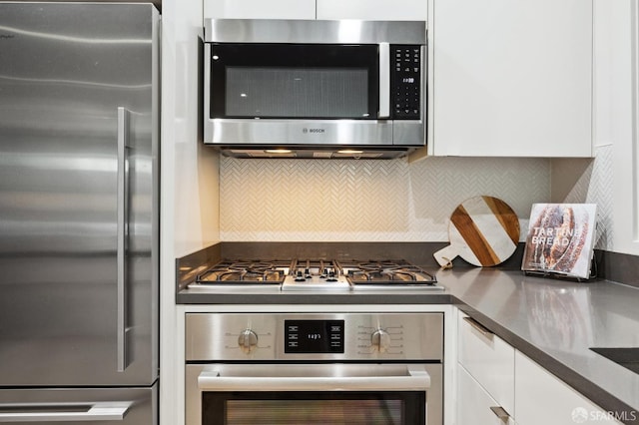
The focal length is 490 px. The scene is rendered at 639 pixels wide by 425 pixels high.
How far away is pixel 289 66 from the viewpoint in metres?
1.75

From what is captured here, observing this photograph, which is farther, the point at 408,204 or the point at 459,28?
the point at 408,204

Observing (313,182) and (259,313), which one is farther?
(313,182)

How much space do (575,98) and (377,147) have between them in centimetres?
73

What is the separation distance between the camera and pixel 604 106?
1.72m

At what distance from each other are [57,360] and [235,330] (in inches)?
20.1

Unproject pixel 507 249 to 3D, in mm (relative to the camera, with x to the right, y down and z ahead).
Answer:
(798, 159, 2074)

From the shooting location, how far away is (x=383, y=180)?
2.14 m

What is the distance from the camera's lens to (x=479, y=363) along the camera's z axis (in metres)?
1.28

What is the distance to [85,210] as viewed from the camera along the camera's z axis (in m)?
1.40

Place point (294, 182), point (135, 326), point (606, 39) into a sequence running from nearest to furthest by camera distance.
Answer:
point (135, 326) → point (606, 39) → point (294, 182)

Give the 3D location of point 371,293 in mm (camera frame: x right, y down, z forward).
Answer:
(162, 251, 1510)

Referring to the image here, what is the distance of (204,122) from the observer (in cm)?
172

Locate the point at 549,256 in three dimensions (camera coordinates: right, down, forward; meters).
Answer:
(0.84, 0.16, 1.79)

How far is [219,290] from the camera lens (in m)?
1.53

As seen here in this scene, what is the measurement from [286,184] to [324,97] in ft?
1.65

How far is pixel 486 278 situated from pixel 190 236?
3.53 ft

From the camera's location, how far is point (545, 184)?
2.14 meters

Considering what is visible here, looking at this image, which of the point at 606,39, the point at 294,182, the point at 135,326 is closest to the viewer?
the point at 135,326

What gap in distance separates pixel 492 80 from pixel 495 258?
2.46 feet

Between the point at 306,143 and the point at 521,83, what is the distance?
0.81 m

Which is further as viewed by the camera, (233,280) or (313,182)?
(313,182)

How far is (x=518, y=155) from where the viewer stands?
1.78 metres
